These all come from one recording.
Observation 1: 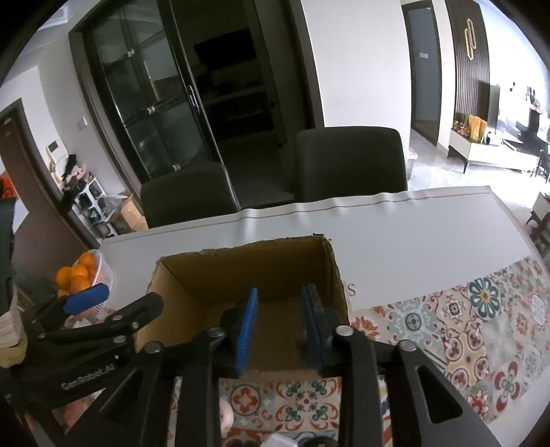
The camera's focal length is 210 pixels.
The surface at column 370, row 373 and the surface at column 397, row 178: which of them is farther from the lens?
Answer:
The surface at column 397, row 178.
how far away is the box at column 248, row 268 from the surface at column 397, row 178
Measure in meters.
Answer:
0.58 m.
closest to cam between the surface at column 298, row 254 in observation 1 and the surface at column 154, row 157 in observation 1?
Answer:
The surface at column 298, row 254 in observation 1.
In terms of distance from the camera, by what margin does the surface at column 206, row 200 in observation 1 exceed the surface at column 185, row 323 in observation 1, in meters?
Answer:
0.30 m.
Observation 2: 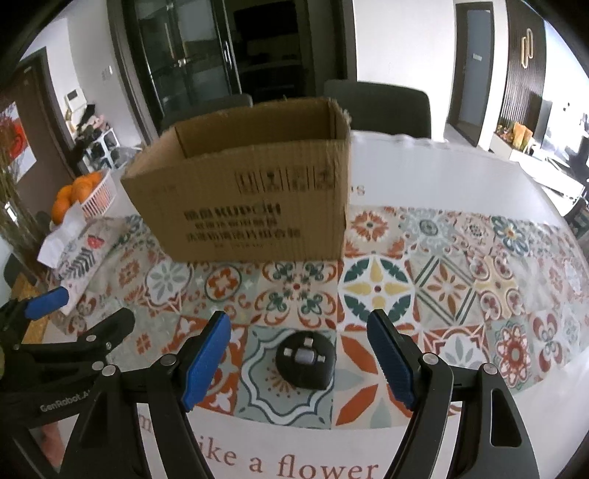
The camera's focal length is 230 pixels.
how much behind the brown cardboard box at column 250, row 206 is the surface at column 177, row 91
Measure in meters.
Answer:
0.93 m.
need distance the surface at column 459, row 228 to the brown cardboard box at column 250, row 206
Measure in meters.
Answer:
0.30 m.
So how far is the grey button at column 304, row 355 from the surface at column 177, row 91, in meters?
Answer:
1.79 m.
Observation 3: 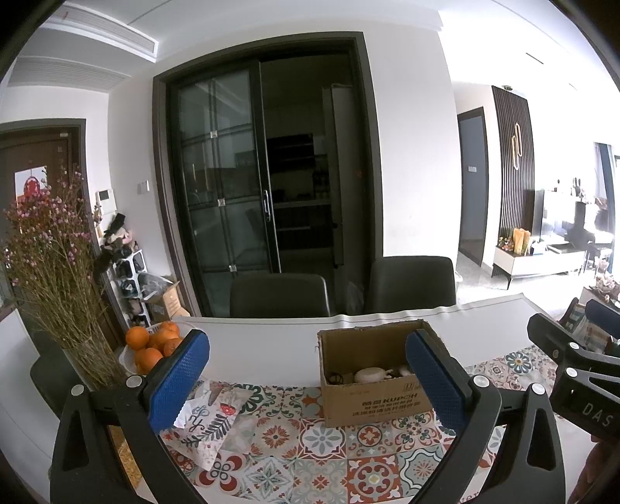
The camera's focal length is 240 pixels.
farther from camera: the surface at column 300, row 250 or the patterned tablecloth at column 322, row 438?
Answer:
The surface at column 300, row 250.
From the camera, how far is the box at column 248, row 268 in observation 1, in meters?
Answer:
0.28 m.
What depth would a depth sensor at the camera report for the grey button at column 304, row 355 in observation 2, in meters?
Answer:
0.18 m.
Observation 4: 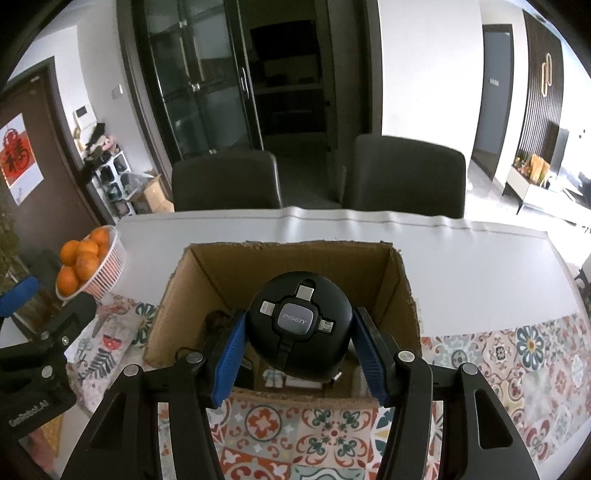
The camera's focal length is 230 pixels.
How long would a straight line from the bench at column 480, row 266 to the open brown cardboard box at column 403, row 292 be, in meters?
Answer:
0.32 m.
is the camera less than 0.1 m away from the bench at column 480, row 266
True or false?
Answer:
False.
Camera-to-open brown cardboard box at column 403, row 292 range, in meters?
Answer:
0.19 m.
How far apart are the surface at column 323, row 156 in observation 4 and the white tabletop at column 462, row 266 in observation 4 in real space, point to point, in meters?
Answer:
2.20 m.
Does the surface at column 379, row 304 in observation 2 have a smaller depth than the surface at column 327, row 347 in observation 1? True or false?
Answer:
False.
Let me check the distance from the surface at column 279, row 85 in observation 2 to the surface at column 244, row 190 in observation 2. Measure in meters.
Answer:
3.07 m.
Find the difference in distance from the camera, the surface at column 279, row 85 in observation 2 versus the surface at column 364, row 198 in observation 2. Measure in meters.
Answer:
2.03 m.
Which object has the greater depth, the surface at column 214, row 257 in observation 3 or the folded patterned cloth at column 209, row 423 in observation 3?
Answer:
The surface at column 214, row 257 in observation 3.
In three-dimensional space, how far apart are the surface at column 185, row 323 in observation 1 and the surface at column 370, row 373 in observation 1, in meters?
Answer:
0.31 m.
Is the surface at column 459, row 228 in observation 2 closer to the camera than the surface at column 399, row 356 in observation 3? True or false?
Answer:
True.
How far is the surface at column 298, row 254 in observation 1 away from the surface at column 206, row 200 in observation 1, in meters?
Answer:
0.42 m.
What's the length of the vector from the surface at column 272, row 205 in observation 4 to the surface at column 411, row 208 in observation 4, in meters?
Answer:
0.40 m.
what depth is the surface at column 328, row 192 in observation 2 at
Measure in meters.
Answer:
0.19 m.
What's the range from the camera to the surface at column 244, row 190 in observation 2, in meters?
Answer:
0.19 m.
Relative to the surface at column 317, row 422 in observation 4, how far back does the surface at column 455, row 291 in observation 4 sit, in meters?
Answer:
0.10 m.
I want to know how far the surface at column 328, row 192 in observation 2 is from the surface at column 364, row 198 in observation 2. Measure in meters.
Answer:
0.17 m.
